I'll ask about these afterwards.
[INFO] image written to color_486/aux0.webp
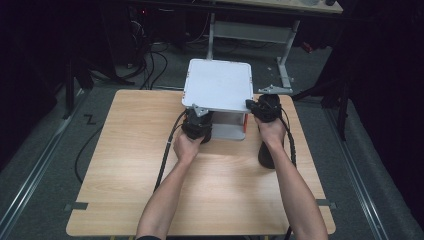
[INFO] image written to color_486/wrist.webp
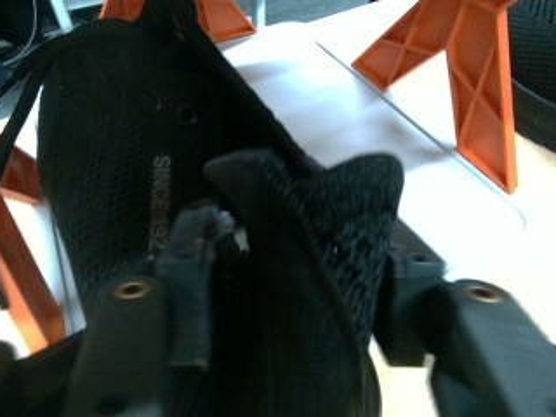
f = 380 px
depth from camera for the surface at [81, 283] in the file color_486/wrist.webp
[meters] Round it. Depth: 0.11 m.
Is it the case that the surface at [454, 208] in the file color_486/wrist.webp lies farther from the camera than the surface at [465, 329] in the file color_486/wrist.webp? Yes.
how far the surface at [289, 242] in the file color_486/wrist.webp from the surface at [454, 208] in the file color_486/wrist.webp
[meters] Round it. Looks like 0.17 m.
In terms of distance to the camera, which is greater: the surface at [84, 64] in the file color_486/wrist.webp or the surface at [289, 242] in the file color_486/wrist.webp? Farther: the surface at [84, 64] in the file color_486/wrist.webp
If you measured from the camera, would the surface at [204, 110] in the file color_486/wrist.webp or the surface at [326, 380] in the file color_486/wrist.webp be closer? The surface at [326, 380] in the file color_486/wrist.webp sits closer.
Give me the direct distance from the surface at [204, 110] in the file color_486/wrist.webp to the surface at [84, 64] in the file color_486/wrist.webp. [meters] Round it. approx 0.05 m
